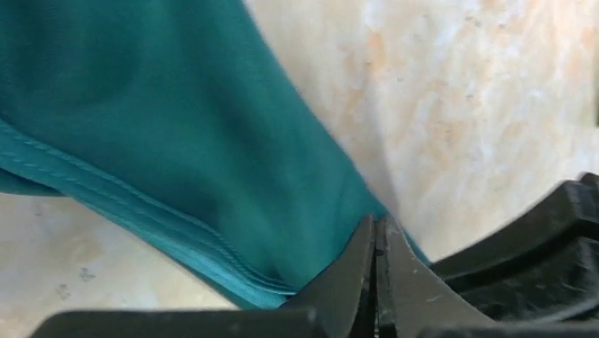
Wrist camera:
Input: What's the range from the camera to the surface at (x=426, y=156)?
[a] 25.6 cm
[b] 13.3 cm
Output: a
Input: Quick one: depth of the surface at (x=514, y=1)?
[a] 12.9 cm
[b] 28.4 cm
Output: b
Input: The surface at (x=159, y=246) — depth?
[a] 5.1 cm
[b] 9.1 cm
[c] 16.3 cm
[d] 29.2 cm
Output: c
Input: Depth to the surface at (x=308, y=153), please.
[a] 34.6 cm
[b] 19.3 cm
Output: b
